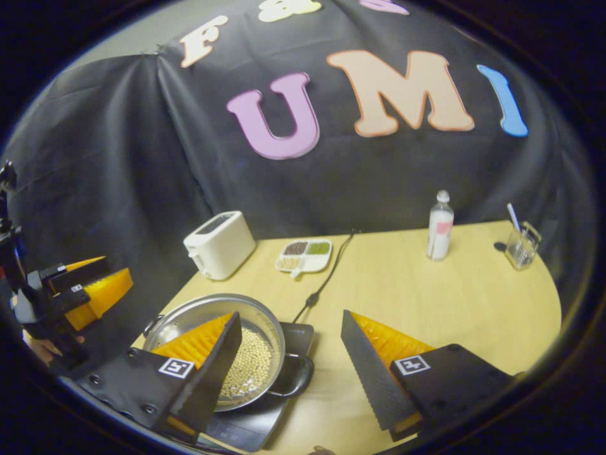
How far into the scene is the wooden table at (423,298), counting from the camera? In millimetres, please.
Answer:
357 mm.
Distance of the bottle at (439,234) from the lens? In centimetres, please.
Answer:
40.9 cm.
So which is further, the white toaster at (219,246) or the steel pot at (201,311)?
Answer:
The white toaster.
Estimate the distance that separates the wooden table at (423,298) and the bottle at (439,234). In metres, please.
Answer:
0.175 m.
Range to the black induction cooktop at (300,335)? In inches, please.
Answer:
11.7 in.
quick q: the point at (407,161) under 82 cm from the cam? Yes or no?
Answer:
Yes.
